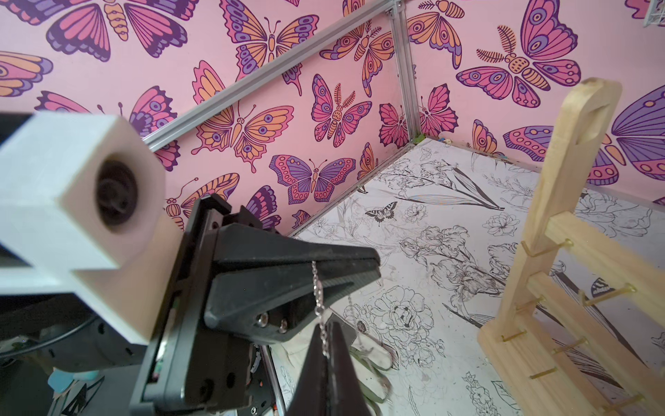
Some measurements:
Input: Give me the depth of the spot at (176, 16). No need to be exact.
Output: 461 millimetres
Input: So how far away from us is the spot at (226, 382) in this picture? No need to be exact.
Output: 111 millimetres
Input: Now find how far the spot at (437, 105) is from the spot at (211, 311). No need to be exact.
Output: 805 millimetres
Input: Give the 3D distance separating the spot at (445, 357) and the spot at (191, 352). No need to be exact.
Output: 417 millimetres
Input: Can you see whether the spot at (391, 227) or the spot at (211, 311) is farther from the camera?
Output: the spot at (391, 227)
